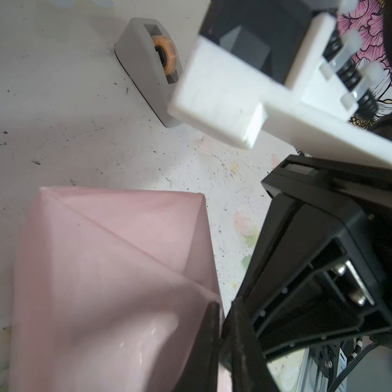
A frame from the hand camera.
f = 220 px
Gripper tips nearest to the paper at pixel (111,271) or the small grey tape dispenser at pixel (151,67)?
the paper
